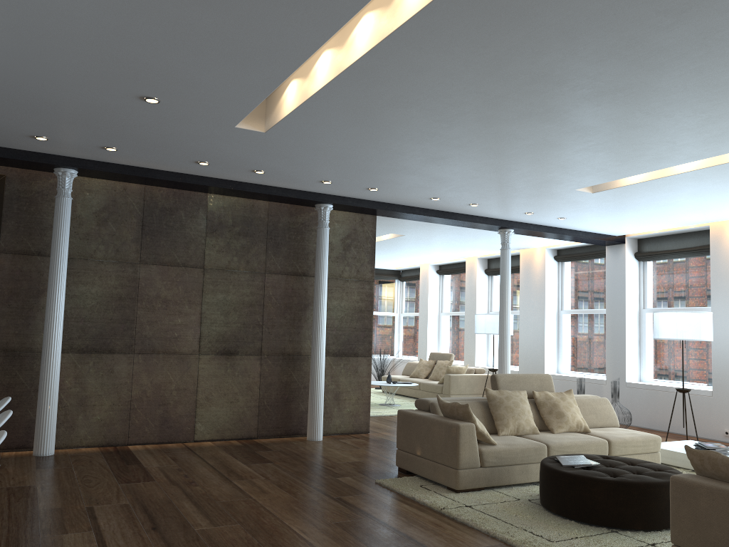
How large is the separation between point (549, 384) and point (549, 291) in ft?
17.6

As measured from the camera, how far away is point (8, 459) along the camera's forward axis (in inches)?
238

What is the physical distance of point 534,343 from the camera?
11898mm

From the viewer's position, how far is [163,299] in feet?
23.5

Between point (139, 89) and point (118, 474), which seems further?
point (118, 474)

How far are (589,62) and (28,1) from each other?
318cm

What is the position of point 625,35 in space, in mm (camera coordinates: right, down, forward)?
(1437, -1307, 3476)

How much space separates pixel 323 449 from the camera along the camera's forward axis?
7064 mm

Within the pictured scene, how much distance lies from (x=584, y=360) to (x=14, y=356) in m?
8.91

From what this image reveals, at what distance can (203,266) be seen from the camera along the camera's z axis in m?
7.41

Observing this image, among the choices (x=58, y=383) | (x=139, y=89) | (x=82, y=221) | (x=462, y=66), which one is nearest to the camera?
(x=462, y=66)

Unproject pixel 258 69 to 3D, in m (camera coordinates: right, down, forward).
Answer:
(-0.69, -1.32, 4.09)

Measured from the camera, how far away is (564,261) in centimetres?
1172

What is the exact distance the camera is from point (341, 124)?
202 inches

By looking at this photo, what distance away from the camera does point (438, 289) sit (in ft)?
50.2

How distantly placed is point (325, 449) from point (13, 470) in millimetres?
3084

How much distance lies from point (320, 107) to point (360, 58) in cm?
94

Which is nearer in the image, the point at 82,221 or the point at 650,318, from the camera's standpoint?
the point at 82,221

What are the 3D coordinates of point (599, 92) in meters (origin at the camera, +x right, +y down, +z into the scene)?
(1.59, -1.23, 4.28)

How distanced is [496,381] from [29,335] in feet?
15.8

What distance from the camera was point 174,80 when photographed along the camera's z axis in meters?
4.33

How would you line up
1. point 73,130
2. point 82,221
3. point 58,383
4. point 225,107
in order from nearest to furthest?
point 225,107
point 73,130
point 58,383
point 82,221

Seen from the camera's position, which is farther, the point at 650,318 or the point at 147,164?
the point at 650,318
